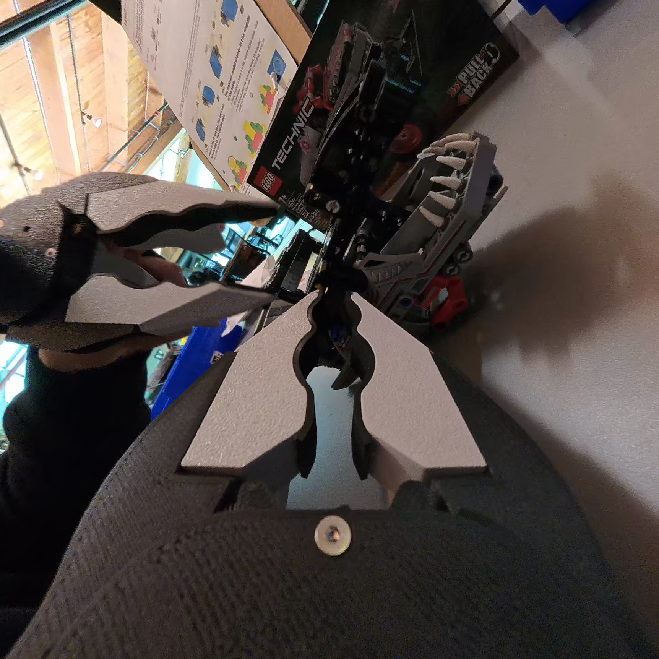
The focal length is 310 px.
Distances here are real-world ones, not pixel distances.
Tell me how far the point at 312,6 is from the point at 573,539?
197.4cm

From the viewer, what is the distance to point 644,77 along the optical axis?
132 mm

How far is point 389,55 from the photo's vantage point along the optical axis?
247 mm

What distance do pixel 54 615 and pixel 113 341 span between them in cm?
13.2

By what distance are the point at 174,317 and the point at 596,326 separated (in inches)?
6.86

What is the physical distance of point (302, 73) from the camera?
273 mm

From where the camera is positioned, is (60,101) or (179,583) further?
(60,101)

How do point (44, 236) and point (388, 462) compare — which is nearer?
point (388, 462)

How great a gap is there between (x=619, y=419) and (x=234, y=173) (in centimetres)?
63.9

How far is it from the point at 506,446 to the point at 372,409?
1.18 inches

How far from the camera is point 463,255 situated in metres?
0.131

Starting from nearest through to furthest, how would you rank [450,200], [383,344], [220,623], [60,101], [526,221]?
[220,623] → [383,344] → [450,200] → [526,221] → [60,101]

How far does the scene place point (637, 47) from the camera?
0.467 ft

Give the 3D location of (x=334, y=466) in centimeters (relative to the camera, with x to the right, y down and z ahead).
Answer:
(0.3, 8.8, 20.1)

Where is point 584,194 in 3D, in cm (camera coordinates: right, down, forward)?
(11.2, -5.9, 13.2)

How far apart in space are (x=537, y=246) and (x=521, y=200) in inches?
1.48

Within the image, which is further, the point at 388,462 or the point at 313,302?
the point at 313,302

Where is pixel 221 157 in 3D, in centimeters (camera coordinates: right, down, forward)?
(-20.4, -32.4, 57.3)

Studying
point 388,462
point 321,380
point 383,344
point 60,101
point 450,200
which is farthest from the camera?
point 60,101

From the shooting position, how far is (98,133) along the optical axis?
4894 mm

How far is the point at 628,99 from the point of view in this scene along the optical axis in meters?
0.134

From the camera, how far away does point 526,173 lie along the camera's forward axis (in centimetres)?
16.9

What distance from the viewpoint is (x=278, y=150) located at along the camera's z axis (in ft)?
1.110
